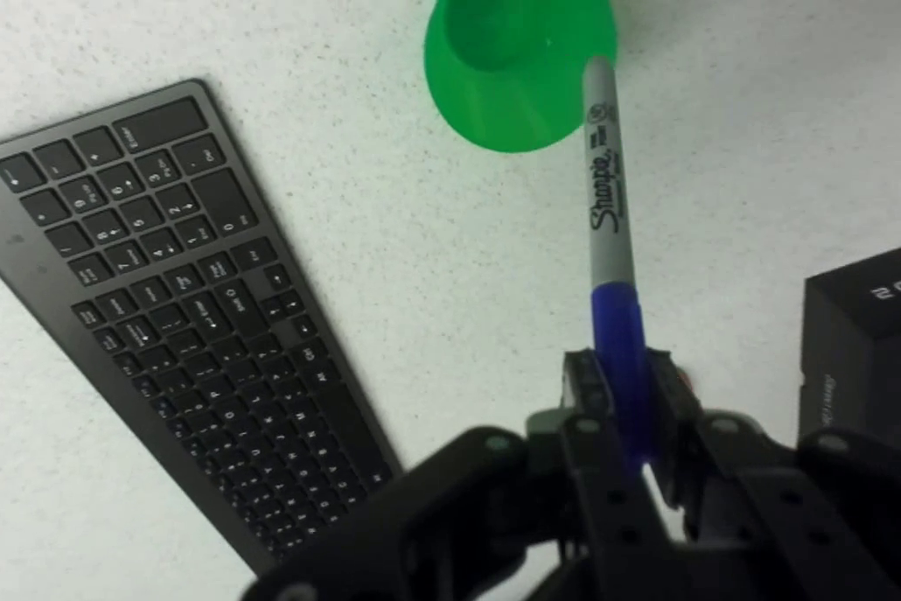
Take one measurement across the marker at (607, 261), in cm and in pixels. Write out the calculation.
Actual size ~ 1.2 cm
Edges: (591, 263), (633, 259)
Apparent size = sqrt((633 - 591)**2 + (263 - 259)**2) = 42 px
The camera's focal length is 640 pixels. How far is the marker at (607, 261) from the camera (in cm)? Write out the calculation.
Depth = focal length * actual size / apparent size = 640 * 1.2 / 42 = 18.3 cm
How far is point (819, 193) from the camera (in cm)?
40.6
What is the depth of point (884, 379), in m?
0.408
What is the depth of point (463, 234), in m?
0.381
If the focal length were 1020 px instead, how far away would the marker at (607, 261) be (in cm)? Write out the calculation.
Depth = focal length * actual size / apparent size = 1020 * 1.2 / 42 = 29.1 cm
